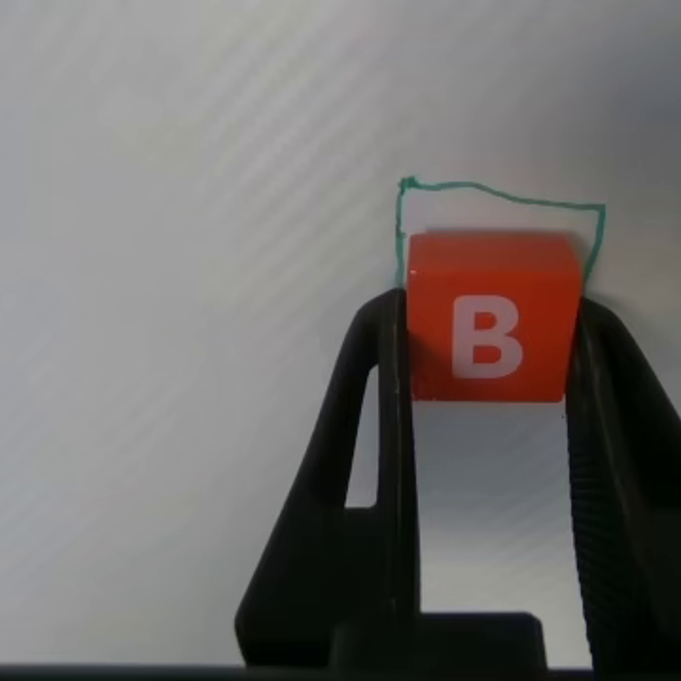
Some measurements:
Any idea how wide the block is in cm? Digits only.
2.9
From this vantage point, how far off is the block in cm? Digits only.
10.4
